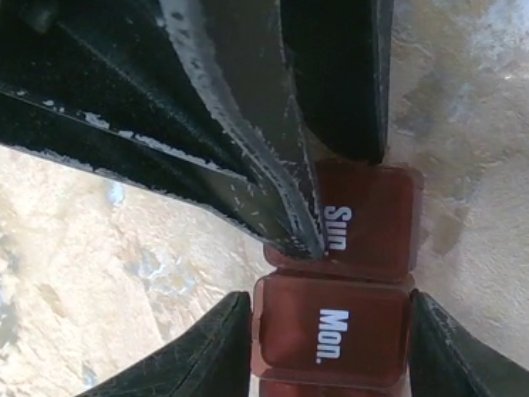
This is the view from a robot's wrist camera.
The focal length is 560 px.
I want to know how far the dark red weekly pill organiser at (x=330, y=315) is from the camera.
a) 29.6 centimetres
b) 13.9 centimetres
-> b
